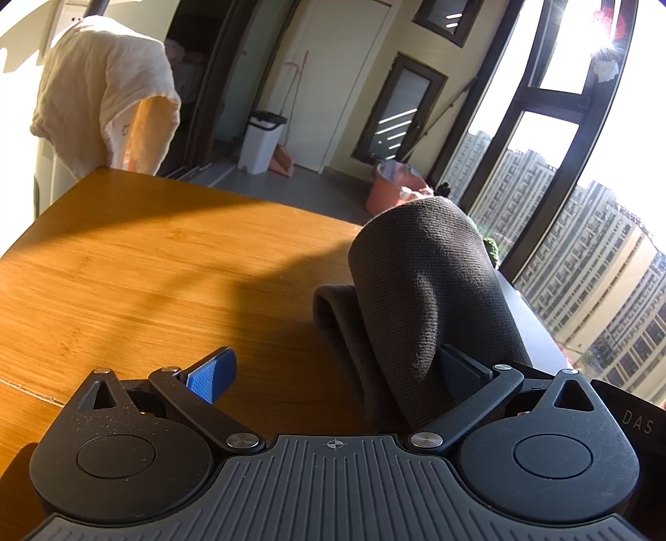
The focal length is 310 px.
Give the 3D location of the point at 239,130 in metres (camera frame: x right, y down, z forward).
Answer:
(-0.674, -1.030, 2.004)

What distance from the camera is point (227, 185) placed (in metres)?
1.570

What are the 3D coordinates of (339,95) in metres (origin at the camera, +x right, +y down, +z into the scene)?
(0.039, -1.292, 2.003)

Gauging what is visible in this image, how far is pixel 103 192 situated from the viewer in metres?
0.229

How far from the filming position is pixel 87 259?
164 mm

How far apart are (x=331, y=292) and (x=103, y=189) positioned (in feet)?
0.793

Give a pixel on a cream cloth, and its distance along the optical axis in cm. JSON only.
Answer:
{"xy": [108, 95], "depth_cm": 20.2}

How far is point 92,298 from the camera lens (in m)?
0.145

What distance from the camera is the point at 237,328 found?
0.179 m

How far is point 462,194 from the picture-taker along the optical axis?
1808mm

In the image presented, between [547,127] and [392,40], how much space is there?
4.256 feet

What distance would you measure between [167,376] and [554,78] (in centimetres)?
192.8

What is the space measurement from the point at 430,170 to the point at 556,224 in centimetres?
141.5

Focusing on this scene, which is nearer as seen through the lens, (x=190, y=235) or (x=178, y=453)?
(x=178, y=453)

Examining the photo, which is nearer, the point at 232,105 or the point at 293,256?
the point at 293,256

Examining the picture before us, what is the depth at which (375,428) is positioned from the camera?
14.0 centimetres

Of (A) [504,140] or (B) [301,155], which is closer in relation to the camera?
(A) [504,140]

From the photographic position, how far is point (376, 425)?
13.9 centimetres
